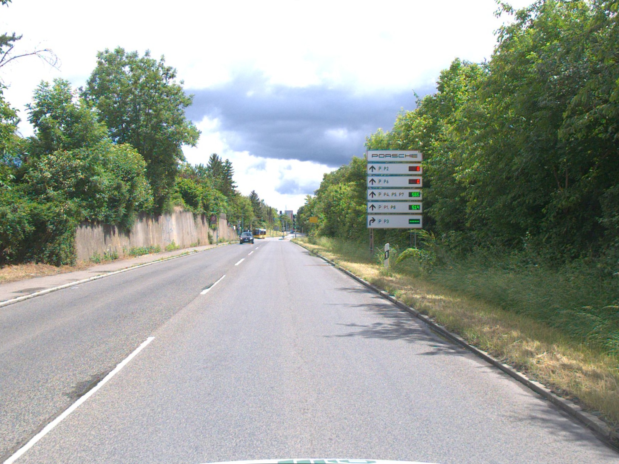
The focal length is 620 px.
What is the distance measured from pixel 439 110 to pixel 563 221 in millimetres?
12411

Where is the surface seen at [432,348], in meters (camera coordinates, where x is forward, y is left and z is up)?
(8.41, -1.64, -1.49)

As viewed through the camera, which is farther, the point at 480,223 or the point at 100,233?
the point at 100,233

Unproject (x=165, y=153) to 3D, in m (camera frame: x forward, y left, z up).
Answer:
(40.33, 9.36, 4.85)

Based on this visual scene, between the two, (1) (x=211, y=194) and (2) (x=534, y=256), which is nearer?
(2) (x=534, y=256)

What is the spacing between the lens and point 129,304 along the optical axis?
522 inches

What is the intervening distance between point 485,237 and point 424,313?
11.5 m

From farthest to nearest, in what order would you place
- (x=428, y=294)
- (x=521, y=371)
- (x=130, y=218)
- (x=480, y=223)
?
1. (x=130, y=218)
2. (x=480, y=223)
3. (x=428, y=294)
4. (x=521, y=371)

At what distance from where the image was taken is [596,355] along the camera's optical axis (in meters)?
7.61

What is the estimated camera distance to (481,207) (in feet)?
67.7

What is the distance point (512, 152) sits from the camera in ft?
55.7

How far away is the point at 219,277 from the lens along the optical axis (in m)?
20.0

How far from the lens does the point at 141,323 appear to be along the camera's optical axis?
34.1 ft

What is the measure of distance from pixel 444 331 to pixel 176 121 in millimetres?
34860

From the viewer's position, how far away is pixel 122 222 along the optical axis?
33.2m

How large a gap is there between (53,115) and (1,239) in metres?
6.26

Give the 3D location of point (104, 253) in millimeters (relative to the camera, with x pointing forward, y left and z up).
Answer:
(29481, 9759, -975)

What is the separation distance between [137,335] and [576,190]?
38.4 ft

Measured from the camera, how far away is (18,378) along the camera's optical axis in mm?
6846

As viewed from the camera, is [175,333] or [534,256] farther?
[534,256]

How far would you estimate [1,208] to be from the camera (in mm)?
21293

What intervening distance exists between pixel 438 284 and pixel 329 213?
56724mm

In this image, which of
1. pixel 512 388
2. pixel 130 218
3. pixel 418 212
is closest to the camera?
pixel 512 388
